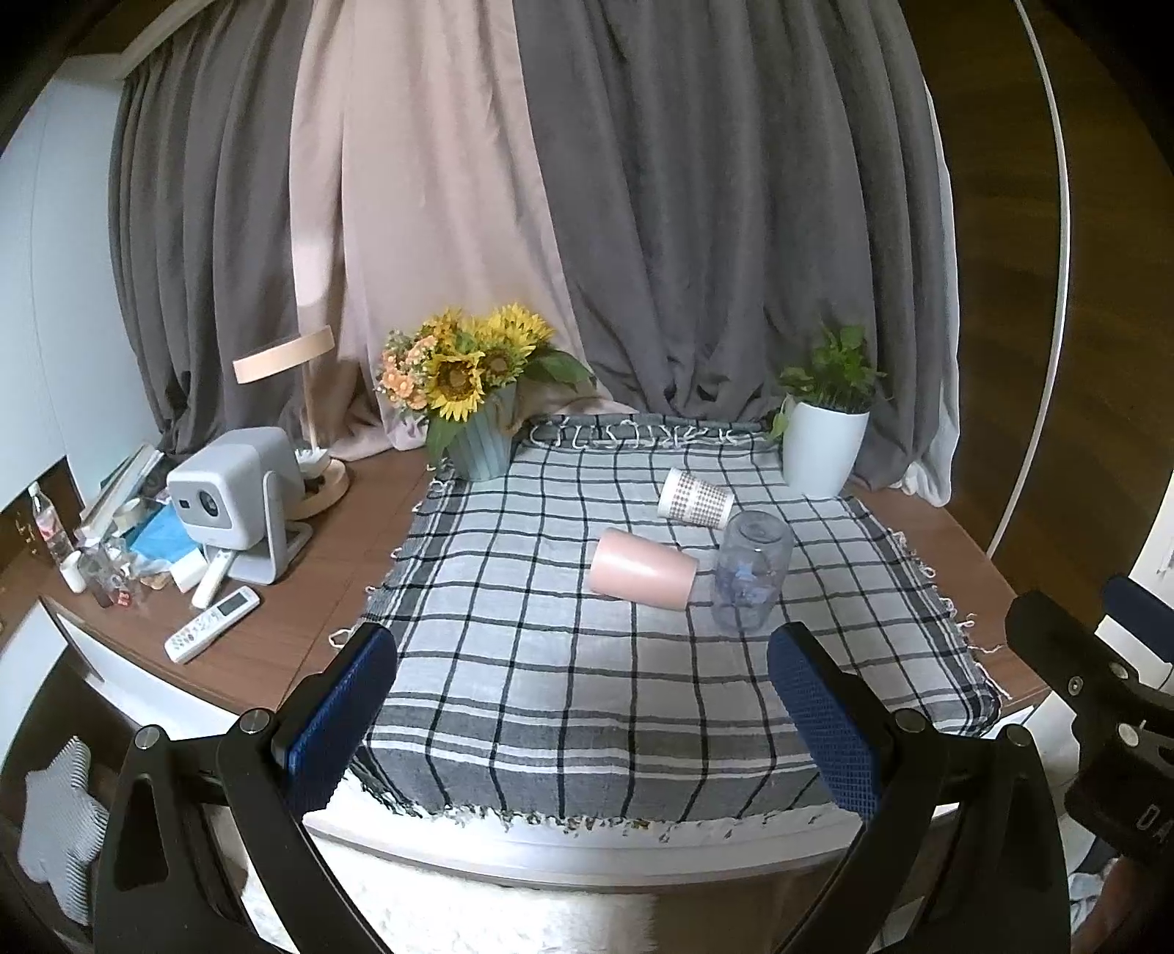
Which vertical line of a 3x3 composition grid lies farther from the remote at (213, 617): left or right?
right

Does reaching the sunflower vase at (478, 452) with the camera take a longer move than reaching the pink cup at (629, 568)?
yes

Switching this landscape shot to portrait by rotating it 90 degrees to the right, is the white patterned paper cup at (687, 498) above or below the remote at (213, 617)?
below

